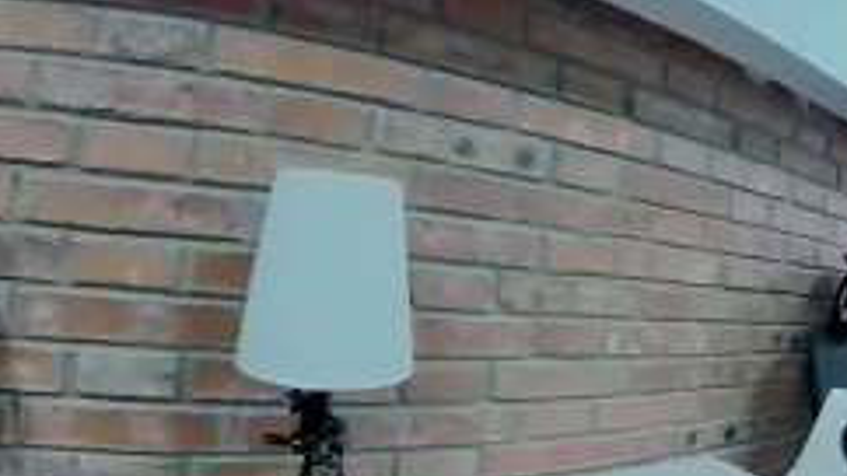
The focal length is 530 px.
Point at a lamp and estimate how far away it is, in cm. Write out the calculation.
Position in the image: (327, 309)
Endpoints: (243, 372), (407, 372)
Size in the image = 407 - 243 = 164 px
True size: about 13.8 cm
Depth = focal length * true size / size in the image = 530 * 13.8 / 164 = 44.6 cm
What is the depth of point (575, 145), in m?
0.717
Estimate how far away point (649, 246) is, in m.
0.796
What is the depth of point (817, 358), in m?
0.862
